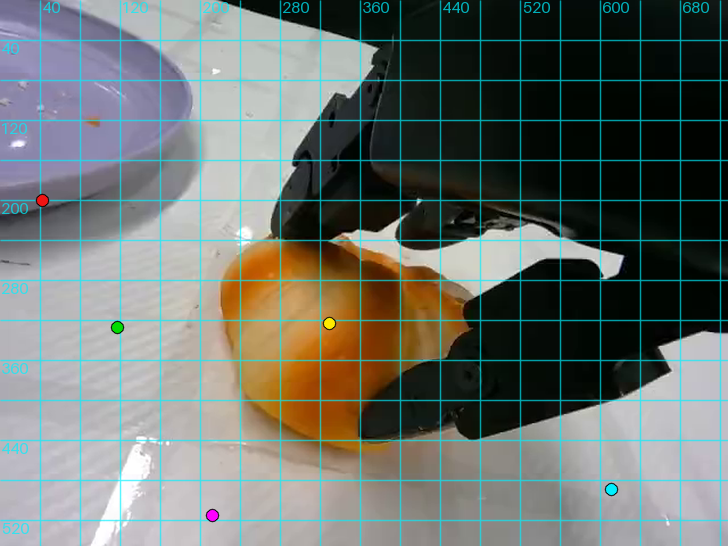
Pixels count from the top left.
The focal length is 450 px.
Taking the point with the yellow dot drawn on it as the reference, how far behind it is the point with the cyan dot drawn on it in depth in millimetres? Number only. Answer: 43
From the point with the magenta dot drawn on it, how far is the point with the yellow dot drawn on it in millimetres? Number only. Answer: 61
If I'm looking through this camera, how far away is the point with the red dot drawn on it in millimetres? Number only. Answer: 151
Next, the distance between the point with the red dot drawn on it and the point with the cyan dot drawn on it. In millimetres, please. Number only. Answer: 238
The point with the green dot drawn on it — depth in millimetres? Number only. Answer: 146
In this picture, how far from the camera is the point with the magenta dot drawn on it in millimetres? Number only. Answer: 120
